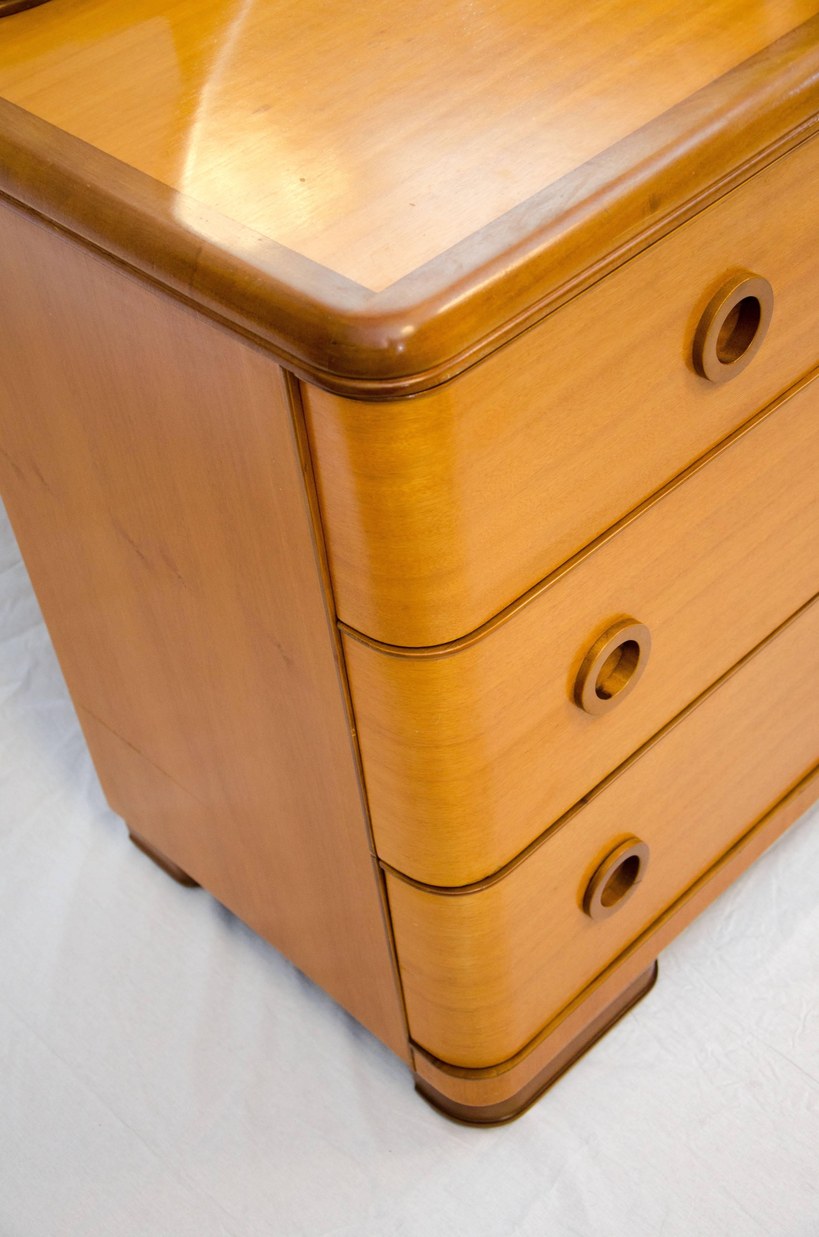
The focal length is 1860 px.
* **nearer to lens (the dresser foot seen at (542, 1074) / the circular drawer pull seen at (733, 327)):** the circular drawer pull
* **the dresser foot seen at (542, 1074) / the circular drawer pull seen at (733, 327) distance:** 0.6 m
